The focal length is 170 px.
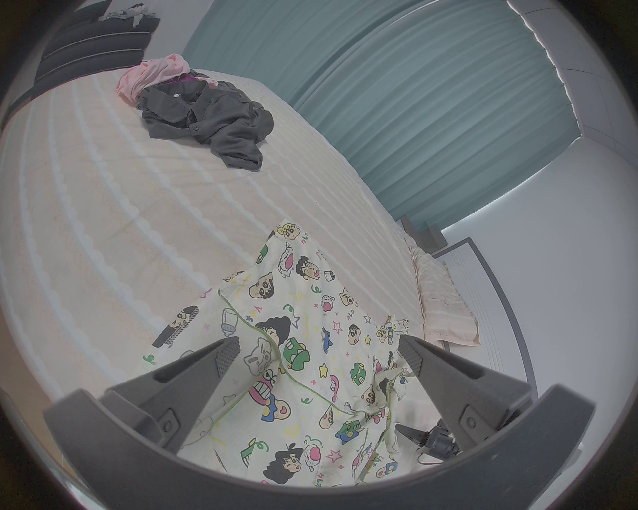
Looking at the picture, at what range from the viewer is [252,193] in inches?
13.12

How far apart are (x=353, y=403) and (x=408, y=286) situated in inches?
24.69

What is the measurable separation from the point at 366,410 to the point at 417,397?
253 mm

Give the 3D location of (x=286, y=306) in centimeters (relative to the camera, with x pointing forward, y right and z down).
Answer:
(25.7, -5.0, 7.8)

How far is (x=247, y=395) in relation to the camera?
0.528 ft

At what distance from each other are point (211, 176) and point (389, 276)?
64.1 cm

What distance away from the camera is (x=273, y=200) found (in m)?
0.371

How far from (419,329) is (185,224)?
2.664ft

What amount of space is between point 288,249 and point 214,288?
0.134 metres

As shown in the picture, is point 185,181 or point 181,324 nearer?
point 181,324

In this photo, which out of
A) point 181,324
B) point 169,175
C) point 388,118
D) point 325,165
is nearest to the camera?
point 181,324

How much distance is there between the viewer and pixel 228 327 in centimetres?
19.5

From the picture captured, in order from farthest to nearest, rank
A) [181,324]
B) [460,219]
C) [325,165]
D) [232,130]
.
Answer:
[460,219]
[325,165]
[232,130]
[181,324]

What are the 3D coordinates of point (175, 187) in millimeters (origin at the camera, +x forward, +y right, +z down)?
(217, -232, -111)

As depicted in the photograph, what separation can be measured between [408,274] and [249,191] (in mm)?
817

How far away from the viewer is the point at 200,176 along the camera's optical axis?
0.260 metres

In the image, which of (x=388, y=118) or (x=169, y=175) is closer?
(x=169, y=175)

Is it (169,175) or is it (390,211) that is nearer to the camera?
(169,175)

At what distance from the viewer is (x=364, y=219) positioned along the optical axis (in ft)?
2.399

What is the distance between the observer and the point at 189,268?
0.193 metres

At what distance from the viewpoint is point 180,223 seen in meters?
0.206

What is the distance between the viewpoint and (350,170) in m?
1.016

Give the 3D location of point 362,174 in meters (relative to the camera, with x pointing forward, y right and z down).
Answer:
(1.379, 0.383, -0.703)
